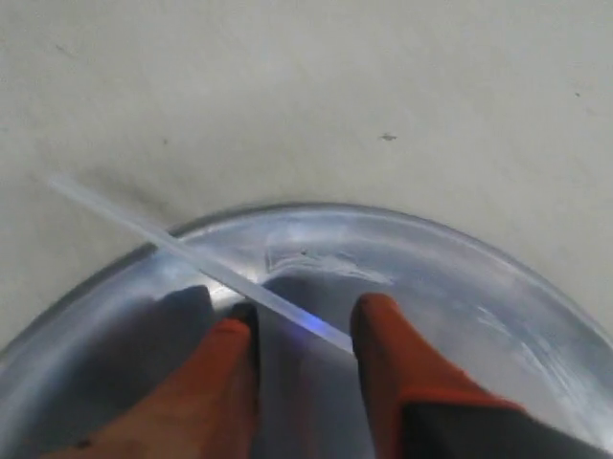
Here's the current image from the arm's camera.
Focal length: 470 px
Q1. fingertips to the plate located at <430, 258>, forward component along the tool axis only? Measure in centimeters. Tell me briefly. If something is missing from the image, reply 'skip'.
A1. 5.9 cm along the approach axis.

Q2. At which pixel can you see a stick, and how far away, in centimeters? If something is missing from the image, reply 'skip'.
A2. <192, 258>, 15.8 cm

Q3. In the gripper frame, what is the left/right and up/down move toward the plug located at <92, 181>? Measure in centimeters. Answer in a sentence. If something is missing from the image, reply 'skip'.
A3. skip

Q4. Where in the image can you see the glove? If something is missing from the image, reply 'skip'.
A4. skip

